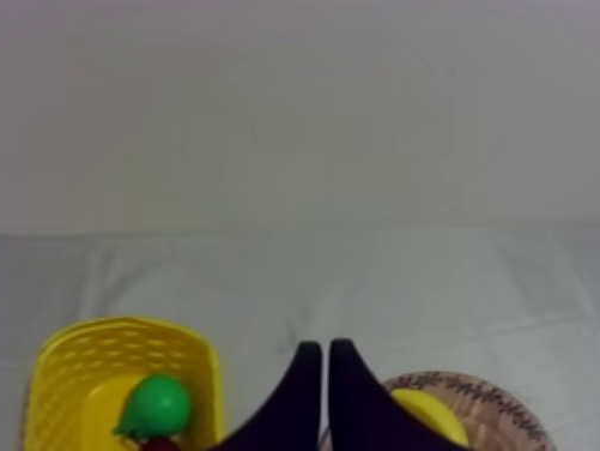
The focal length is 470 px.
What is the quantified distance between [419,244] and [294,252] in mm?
211

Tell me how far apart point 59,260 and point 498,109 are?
0.709m

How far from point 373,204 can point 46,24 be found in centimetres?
54.0

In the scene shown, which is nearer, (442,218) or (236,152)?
(236,152)

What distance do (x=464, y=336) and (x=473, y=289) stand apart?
96mm

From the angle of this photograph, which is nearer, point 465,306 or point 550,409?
point 550,409

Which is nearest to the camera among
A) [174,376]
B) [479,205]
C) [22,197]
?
[174,376]

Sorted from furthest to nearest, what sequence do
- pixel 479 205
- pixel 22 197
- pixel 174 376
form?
pixel 479 205, pixel 22 197, pixel 174 376

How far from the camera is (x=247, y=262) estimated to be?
70.7cm

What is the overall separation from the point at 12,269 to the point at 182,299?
295mm

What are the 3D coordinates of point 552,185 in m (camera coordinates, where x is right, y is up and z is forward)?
(0.442, 0.071, 0.725)

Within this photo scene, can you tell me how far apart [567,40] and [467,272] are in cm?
40.1

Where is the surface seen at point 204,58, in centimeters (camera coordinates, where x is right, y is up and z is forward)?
(-11.8, 20.4, 53.3)

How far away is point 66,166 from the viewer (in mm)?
602

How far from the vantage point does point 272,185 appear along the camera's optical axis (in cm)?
67.2

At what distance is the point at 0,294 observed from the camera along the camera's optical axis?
59.9 centimetres

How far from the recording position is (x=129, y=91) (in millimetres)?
547

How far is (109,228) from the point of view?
676 millimetres

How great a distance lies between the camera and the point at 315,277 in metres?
0.698

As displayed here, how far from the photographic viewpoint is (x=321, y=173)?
2.201 ft

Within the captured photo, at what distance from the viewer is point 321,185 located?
2.245 ft

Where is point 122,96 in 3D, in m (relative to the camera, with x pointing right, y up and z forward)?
(-0.229, 0.166, 0.551)

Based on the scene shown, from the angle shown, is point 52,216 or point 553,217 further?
point 553,217
